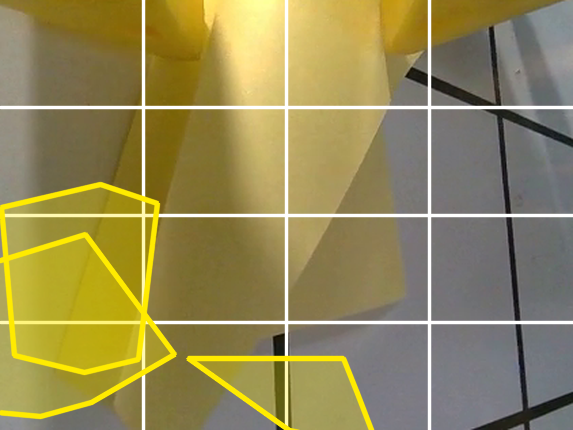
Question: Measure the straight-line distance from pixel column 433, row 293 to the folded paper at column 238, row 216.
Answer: 6.9 cm.

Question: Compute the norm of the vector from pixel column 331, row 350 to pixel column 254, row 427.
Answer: 2.4 cm.

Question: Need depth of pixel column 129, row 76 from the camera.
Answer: 9.2 cm.

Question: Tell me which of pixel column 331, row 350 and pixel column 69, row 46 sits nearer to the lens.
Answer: Pixel column 69, row 46.

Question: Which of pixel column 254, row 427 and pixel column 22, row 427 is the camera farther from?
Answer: Pixel column 254, row 427.

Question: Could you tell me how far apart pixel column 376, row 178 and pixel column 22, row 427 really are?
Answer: 9.0 cm.

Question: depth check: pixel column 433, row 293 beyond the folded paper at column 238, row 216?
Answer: Yes.

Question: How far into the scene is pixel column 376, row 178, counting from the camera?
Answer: 13.1 cm.

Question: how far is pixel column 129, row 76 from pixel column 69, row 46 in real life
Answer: 1.0 cm.

